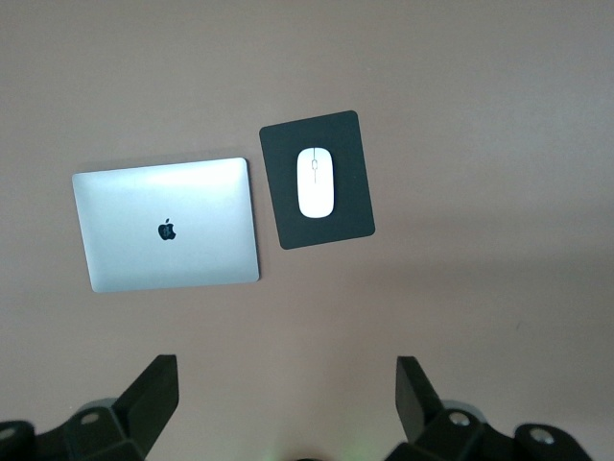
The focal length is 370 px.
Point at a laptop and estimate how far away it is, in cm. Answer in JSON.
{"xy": [167, 226], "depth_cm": 63.7}
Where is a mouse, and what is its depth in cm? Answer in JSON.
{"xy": [314, 162], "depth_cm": 60.1}
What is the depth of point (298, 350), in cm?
67.0
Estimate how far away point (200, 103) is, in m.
0.611
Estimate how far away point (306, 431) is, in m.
0.694
